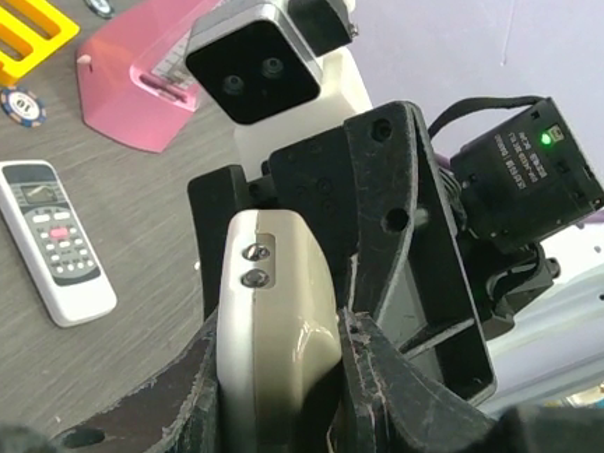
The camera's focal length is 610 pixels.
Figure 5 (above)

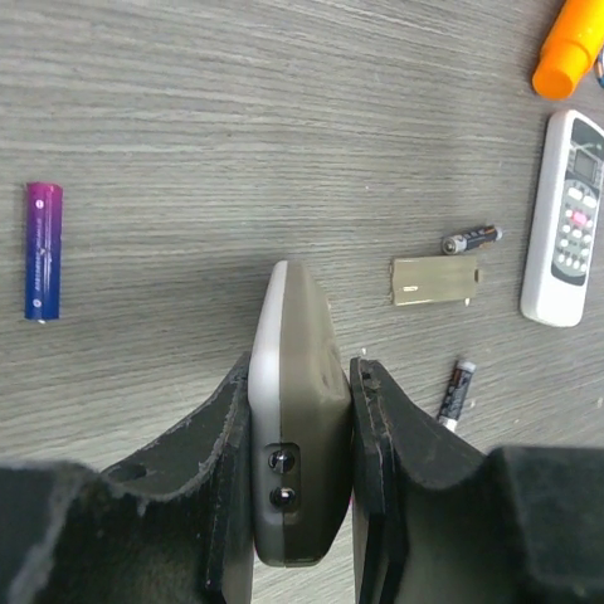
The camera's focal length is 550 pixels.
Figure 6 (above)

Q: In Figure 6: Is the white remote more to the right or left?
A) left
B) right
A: B)
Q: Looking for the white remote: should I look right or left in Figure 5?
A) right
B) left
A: B)
